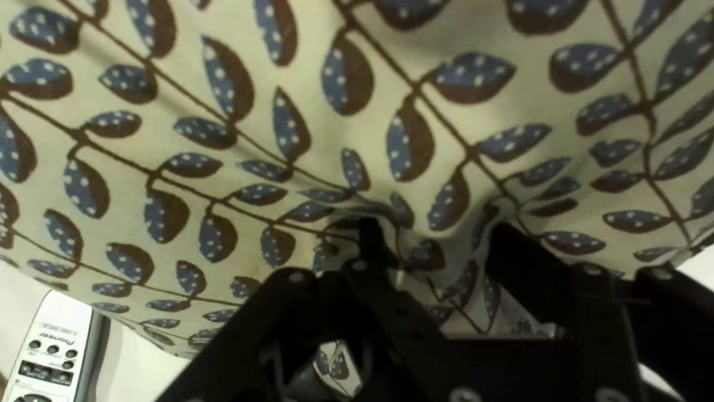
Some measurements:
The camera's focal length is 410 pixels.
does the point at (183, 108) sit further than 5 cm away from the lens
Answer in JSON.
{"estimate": true}
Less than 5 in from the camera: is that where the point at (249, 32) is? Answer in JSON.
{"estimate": true}
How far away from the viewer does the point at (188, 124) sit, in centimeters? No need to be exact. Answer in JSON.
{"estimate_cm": 11}
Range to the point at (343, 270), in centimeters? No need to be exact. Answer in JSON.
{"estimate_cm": 12}
